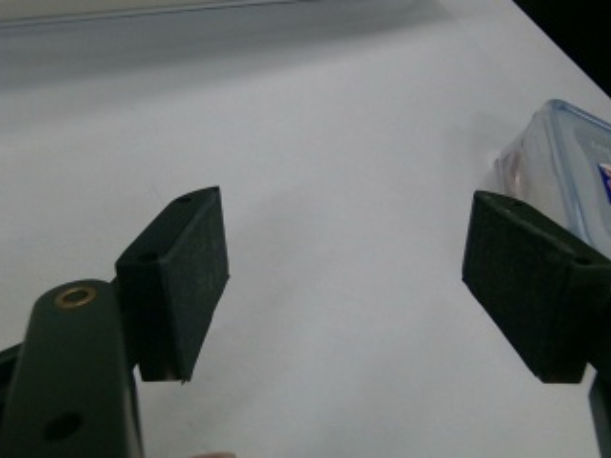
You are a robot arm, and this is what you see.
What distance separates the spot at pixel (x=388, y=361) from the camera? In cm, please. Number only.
17.5
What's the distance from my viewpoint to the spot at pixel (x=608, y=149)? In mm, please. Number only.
239
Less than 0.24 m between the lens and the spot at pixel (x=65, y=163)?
Yes
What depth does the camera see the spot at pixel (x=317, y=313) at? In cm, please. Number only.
17.4
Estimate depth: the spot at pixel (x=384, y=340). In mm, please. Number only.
180
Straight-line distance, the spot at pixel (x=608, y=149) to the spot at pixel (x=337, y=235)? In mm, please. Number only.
177
